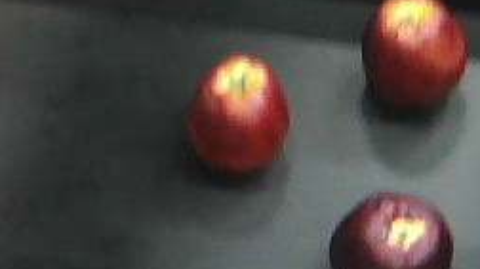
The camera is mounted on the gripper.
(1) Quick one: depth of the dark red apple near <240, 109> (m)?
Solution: 0.658 meters
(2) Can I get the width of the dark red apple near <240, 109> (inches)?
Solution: 2.8 inches
